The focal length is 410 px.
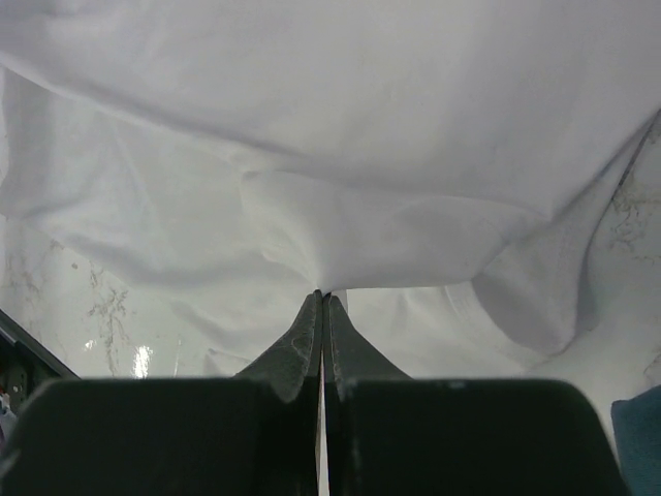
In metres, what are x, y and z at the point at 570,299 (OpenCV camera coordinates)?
(0.128, 0.026, 0.211)

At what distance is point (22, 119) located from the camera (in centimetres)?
44.0

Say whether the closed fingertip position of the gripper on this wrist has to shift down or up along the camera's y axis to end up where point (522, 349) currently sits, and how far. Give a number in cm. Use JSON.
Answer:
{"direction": "down", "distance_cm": 3.6}

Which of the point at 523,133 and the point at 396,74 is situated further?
the point at 396,74

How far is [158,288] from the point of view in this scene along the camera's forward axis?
1.224 feet

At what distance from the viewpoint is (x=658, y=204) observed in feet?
0.615

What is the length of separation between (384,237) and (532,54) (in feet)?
0.391

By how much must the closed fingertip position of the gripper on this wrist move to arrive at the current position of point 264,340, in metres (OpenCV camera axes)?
(-0.049, 0.052, 0.171)

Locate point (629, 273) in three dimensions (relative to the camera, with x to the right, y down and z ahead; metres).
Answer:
(0.149, 0.012, 0.197)

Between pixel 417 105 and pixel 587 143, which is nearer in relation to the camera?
pixel 587 143

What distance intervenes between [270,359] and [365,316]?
19.0cm

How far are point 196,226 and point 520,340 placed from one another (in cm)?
25.2

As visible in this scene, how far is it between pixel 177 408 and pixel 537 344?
0.757 ft

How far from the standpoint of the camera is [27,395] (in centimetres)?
52.8

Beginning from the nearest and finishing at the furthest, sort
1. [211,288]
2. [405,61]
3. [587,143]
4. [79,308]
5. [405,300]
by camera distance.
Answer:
[587,143] < [405,61] < [405,300] < [211,288] < [79,308]

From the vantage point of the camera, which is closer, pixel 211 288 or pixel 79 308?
pixel 211 288

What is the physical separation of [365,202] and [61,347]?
445 millimetres

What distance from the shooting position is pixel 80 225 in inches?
16.53

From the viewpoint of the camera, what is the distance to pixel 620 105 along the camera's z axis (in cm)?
18.8

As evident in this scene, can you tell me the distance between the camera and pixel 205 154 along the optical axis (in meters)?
0.318

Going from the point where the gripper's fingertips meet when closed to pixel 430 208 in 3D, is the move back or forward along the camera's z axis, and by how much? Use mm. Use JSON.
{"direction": "forward", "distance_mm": 83}

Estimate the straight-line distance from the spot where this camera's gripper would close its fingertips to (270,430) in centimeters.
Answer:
10.8

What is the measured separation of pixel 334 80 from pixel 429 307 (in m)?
0.155

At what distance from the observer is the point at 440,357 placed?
0.252 m

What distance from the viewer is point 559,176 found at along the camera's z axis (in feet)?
0.671

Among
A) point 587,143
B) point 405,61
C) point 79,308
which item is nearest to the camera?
point 587,143

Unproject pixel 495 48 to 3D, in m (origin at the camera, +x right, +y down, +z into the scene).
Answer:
(0.087, -0.105, 0.209)
